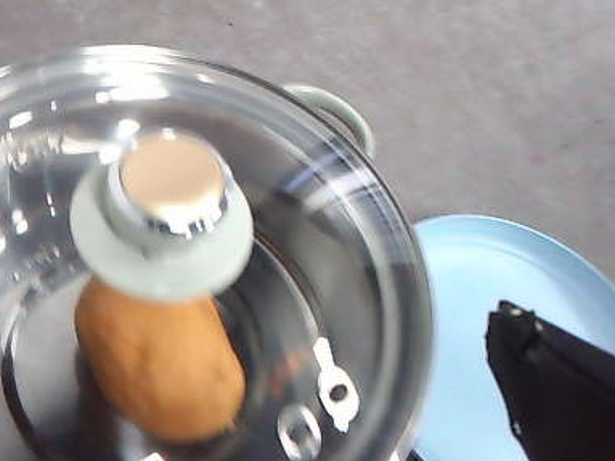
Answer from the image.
Tell me how far into the scene the point at [590, 421] sits, measured from the camera. Reply in plain English. -> 10.8 cm, roughly.
quick q: the point at [230, 243] under 40 cm from the cam? -> yep
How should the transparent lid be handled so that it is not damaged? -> Gently, by its knob
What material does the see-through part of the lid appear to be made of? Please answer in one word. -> Glass
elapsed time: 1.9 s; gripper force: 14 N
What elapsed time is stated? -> The stated elapsed time is 1.9 s.
Taking 82 cm as the threshold, is the point at [511, 297] beyond it from the camera? -> nope
The potato at [159, 362] or the knob at [162, 214]: which one is nearer the camera? Reply in plain English. -> The nearer one is the knob.
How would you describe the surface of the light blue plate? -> The surface is smooth and plain, without any visible pattern.
